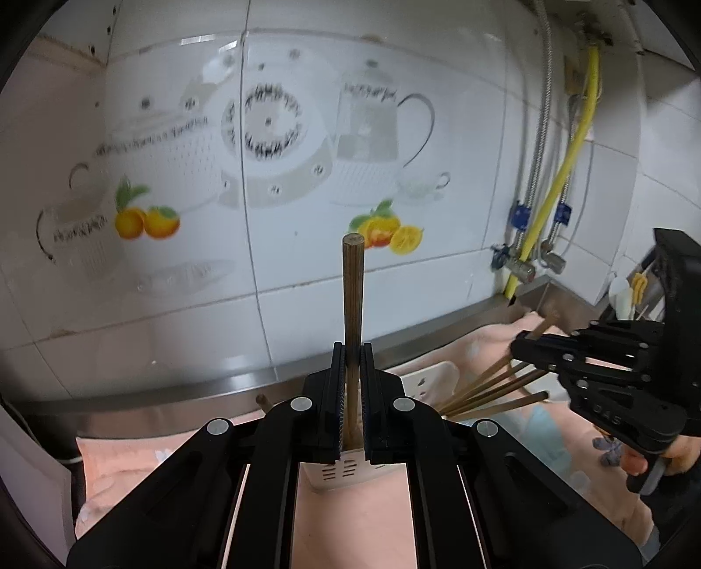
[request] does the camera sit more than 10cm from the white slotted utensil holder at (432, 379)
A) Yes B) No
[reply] A
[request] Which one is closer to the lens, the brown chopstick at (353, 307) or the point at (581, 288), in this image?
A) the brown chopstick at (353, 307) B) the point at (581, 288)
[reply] A
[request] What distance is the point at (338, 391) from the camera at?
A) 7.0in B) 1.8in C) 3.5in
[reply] C
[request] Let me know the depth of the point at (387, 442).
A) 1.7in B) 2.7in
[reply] B
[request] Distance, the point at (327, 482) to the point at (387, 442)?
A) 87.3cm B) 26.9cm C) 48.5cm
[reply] B
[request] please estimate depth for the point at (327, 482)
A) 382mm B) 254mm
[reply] B
